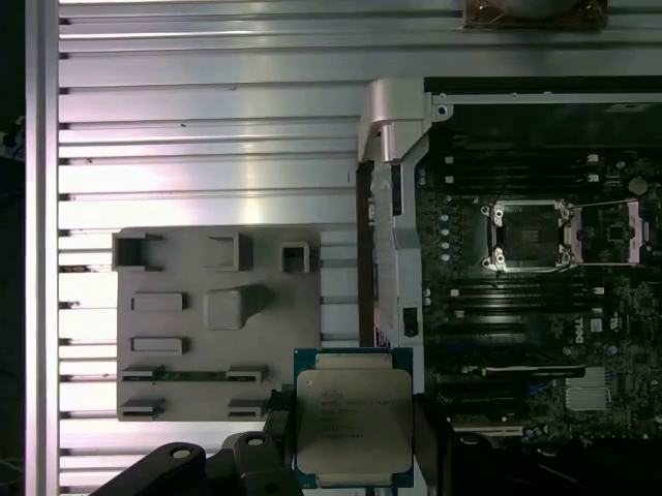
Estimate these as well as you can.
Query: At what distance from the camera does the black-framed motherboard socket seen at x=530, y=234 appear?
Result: 42.6 cm.
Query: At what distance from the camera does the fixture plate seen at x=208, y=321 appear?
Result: 30.0 cm.
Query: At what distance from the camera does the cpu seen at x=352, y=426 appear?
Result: 14.5 cm.
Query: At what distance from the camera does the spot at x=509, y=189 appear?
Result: 42.9 cm.
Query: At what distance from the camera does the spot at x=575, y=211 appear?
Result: 42.4 cm.
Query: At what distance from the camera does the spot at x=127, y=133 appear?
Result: 45.0 cm.
